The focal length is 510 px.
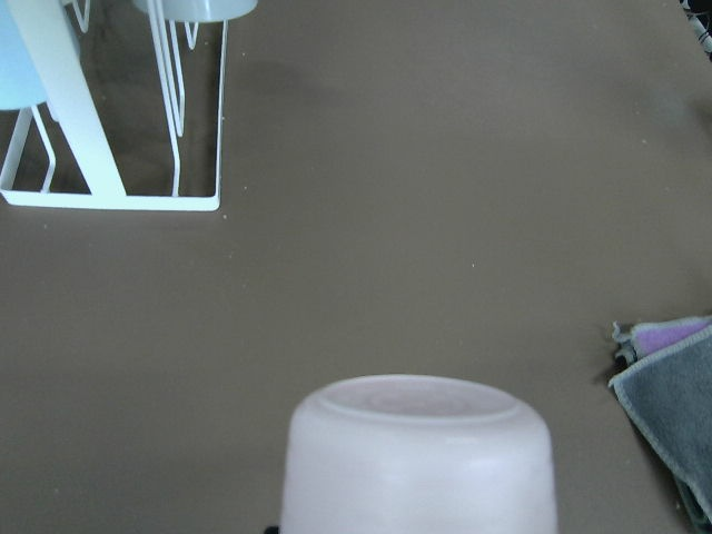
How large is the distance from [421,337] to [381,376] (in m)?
0.038

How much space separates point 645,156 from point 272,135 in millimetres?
317

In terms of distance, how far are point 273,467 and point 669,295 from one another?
0.307 meters

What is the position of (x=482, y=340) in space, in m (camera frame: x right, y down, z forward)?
(0.082, 0.050, 0.339)

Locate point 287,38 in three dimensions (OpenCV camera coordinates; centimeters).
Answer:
(-5.8, -19.0, 43.1)

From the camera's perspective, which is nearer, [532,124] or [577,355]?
[577,355]

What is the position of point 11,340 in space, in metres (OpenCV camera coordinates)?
(-0.194, 0.043, 0.288)

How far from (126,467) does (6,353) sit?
9.5 cm

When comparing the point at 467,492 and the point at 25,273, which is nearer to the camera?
the point at 467,492

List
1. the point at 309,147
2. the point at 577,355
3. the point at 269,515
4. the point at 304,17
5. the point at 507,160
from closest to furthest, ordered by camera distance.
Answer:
the point at 269,515
the point at 577,355
the point at 309,147
the point at 507,160
the point at 304,17

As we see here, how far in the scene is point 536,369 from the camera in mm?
337

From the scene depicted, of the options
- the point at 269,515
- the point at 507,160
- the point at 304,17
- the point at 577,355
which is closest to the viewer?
the point at 269,515

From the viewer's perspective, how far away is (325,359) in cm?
31.5

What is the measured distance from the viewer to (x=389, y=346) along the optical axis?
326 mm

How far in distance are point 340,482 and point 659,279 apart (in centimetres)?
37.7

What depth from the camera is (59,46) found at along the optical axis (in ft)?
0.756

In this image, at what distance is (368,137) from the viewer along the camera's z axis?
0.399 meters

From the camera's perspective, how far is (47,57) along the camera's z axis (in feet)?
0.767

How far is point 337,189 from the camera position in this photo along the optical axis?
0.372 meters

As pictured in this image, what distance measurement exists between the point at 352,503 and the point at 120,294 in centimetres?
26.8

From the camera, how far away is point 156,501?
0.266 meters

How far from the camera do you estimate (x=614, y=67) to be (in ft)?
1.605

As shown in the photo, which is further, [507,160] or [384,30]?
[384,30]
